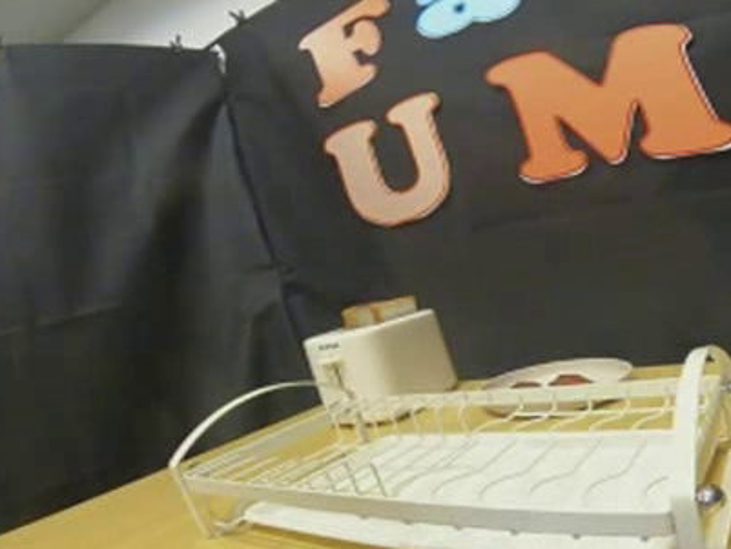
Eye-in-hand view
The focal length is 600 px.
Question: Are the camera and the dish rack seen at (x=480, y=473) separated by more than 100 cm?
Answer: nope

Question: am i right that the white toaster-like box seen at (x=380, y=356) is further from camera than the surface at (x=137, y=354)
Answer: nope

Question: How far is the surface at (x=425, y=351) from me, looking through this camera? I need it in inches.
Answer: about 34.1 in

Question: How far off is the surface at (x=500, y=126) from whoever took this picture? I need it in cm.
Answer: about 94.6 cm

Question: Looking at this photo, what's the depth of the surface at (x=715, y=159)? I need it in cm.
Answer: about 73.1 cm

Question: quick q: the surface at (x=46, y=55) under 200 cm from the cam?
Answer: yep

